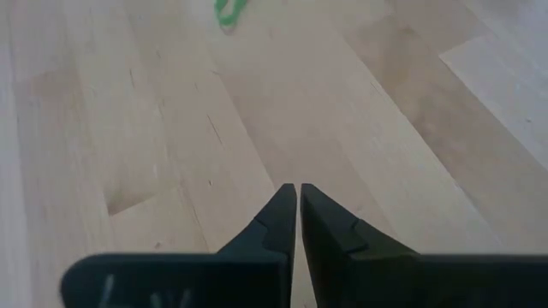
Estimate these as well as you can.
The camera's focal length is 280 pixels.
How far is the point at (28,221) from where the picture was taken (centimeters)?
About 16.5 centimeters
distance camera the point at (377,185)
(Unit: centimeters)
About 16.0 centimeters
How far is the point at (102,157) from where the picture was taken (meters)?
About 0.179 meters
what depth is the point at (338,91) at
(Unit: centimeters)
About 18.8 centimeters
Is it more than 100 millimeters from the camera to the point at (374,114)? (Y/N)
Y
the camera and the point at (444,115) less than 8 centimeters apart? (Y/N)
N
